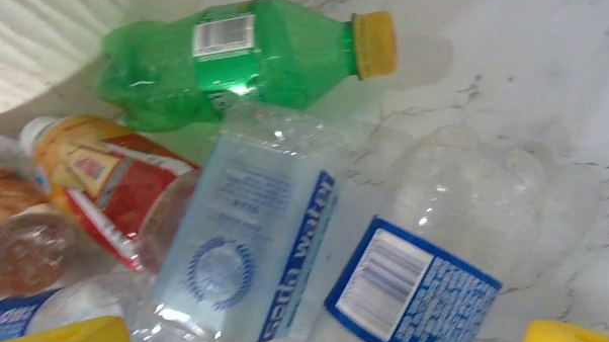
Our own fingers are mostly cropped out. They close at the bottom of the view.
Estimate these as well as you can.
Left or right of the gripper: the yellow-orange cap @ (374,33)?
Right

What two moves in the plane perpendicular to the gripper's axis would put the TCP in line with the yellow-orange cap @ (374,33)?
Right by 2.2 centimeters, up by 5.9 centimeters

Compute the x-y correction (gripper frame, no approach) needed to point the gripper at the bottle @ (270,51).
Left by 2.6 centimeters, up by 5.2 centimeters

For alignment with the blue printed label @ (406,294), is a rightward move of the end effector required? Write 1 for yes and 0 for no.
1

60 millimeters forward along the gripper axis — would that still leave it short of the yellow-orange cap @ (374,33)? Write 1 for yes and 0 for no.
1

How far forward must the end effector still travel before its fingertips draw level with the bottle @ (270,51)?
Around 12.2 centimeters

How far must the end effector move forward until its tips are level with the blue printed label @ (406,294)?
Around 3.9 centimeters

